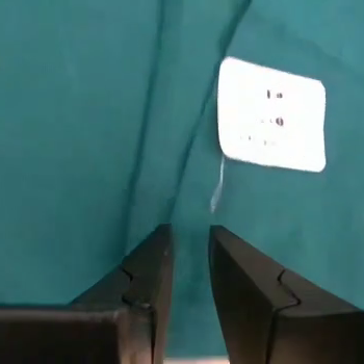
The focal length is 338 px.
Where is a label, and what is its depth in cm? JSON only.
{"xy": [270, 113], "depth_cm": 13.5}
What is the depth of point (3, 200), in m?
0.10
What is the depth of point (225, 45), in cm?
13.2
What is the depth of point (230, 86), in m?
0.13
